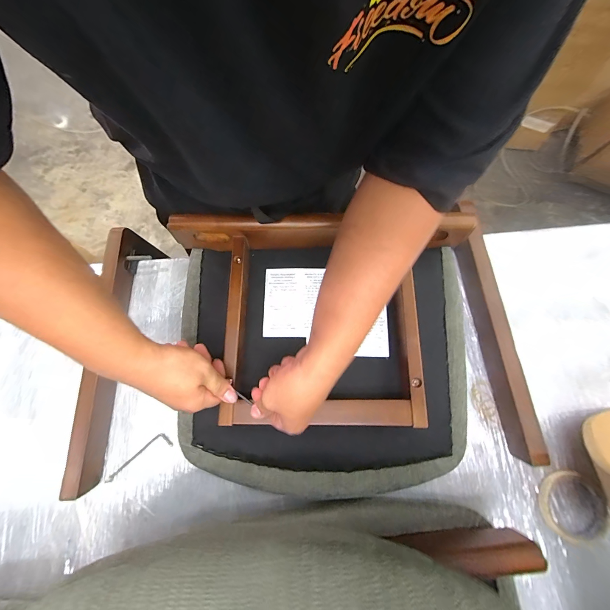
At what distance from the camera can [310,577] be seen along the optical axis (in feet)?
0.719

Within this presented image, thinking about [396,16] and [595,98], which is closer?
[396,16]

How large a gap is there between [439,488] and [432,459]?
77 millimetres

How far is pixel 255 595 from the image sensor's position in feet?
0.703

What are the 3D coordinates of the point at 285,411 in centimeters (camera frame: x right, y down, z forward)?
(-2.2, 11.8, 31.7)

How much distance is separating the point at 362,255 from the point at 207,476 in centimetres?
43.6

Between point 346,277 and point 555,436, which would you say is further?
point 555,436

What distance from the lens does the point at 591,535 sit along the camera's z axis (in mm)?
429

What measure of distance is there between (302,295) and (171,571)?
364mm

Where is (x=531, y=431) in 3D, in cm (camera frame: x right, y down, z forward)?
(32.6, 18.2, 41.1)

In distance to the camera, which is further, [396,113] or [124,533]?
[124,533]

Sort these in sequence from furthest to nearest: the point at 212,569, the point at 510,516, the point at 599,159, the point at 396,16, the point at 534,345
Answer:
the point at 599,159 → the point at 534,345 → the point at 510,516 → the point at 212,569 → the point at 396,16

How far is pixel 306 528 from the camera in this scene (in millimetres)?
380

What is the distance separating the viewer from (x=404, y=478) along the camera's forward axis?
16.09 inches

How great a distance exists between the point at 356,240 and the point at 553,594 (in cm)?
58.0

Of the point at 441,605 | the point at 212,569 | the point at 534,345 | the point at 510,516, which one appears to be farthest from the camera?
the point at 534,345

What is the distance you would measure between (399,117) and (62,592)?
490 millimetres

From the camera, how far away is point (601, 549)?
0.452 meters

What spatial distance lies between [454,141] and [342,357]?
0.219m

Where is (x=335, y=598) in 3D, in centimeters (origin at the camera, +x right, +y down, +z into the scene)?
(2.2, 21.4, 20.9)

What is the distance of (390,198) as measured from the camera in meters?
0.275

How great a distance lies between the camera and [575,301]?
2.498 feet

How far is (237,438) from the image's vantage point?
0.451 meters
